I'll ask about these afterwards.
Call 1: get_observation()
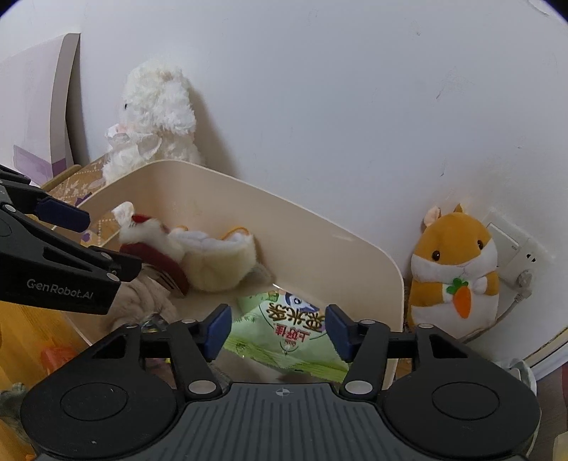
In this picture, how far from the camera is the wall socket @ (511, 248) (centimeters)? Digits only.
27.9
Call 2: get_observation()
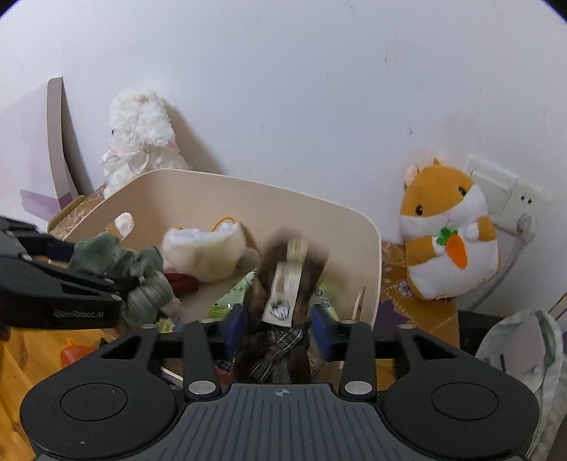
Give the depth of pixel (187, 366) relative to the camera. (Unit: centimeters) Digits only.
6.3
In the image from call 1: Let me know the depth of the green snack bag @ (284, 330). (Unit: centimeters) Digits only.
21.8
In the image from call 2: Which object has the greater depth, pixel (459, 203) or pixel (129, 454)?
pixel (459, 203)
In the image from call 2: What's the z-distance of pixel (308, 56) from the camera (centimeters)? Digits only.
27.5
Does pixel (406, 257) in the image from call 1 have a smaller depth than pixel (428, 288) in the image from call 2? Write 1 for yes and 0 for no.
0
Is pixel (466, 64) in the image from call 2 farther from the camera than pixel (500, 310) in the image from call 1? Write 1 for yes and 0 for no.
0
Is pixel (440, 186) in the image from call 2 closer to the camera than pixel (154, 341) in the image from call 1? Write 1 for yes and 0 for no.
0
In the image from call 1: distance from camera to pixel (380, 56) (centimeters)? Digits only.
21.8
